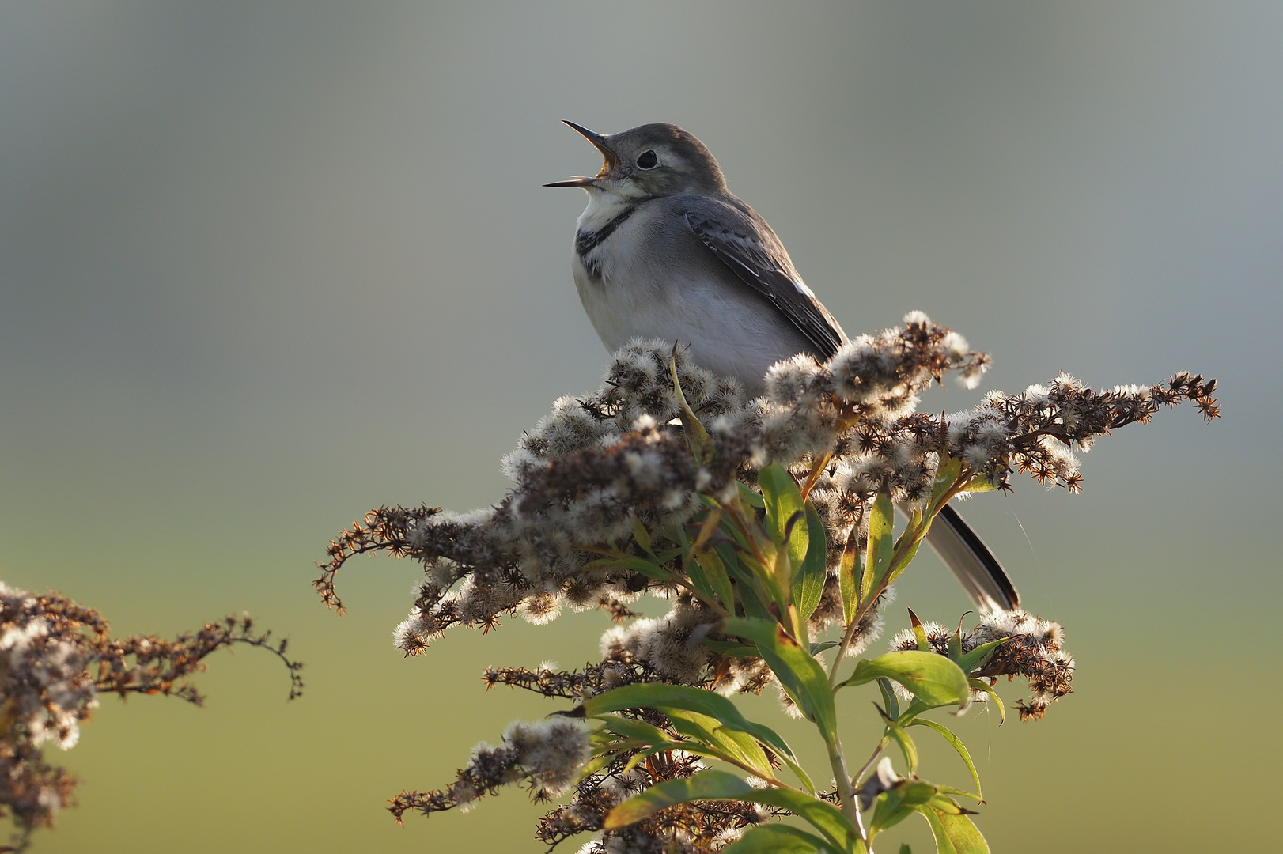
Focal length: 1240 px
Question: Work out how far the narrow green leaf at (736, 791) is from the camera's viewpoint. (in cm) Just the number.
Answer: 29.8

